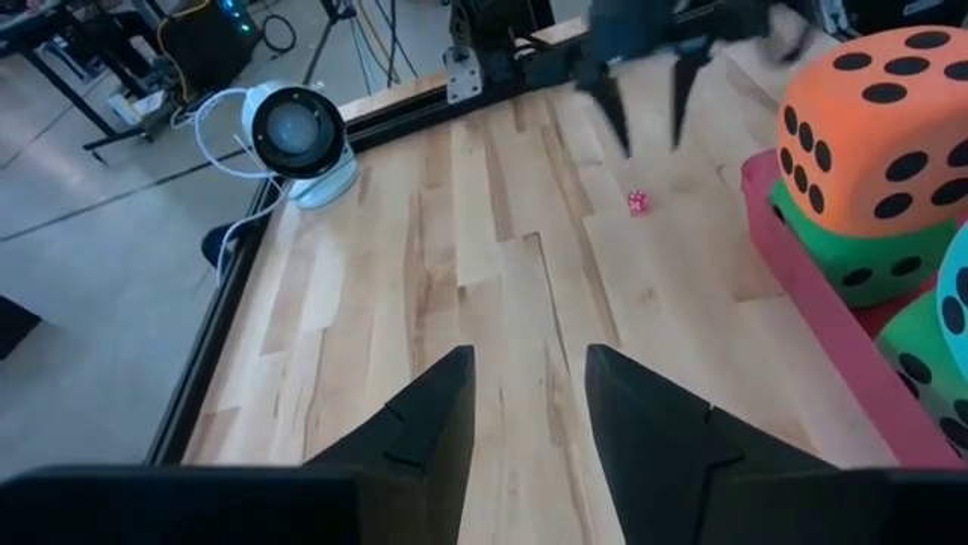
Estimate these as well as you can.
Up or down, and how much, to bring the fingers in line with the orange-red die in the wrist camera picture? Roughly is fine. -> 4 centimeters up
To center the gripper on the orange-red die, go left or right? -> right
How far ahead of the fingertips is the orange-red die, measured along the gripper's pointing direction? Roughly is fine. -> roughly 13 centimeters
